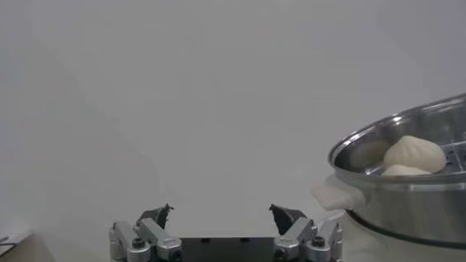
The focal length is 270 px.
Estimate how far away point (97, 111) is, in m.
0.619
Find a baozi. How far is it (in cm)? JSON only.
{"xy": [415, 153], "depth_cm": 38.2}
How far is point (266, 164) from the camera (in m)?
0.636
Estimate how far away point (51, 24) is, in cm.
58.8
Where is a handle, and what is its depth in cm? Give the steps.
Pixel: (338, 196)
Opposite edges: (322, 206), (351, 187)
Size in the image = √((351 - 322)² + (206 - 187)²) = 35 px
Physical size ≈ 4.3 cm
Depth = focal length · physical size / size in the image = 270 · 4.3 / 35 = 33.2 cm
